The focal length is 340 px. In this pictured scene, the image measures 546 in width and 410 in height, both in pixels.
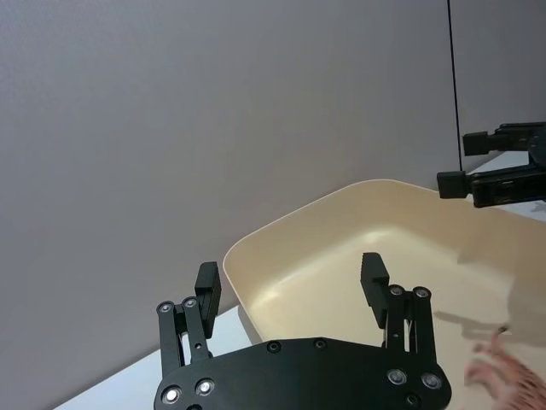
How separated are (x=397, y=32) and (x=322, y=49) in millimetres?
115

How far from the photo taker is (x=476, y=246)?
1.138 feet

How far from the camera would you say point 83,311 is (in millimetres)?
321

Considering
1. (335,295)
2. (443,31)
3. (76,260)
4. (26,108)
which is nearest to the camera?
(26,108)

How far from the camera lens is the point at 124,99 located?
0.282 metres

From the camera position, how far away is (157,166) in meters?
0.315

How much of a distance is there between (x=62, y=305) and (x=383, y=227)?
1.245 feet

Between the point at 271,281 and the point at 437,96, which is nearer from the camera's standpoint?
the point at 271,281

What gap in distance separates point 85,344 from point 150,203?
158 millimetres

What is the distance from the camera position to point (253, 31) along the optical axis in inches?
12.57

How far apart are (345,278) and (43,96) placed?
1.101 feet

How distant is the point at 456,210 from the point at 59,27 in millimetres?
393

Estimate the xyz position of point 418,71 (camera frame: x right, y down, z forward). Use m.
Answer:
(0.196, -0.181, 0.446)

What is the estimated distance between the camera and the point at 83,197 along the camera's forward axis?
0.290m

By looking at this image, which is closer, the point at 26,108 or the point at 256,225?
the point at 26,108

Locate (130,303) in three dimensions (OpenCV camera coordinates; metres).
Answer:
(-0.147, 0.100, 0.345)

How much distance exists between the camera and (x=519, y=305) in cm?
31.0

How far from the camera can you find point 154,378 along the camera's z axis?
348mm

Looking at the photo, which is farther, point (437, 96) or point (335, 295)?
point (437, 96)

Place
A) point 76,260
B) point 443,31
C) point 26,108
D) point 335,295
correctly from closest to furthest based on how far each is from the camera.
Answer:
point 26,108, point 76,260, point 335,295, point 443,31

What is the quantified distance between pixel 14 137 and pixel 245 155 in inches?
7.77

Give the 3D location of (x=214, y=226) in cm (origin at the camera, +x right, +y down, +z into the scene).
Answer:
(-6.3, 2.2, 36.7)

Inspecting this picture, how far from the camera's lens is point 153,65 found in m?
0.286
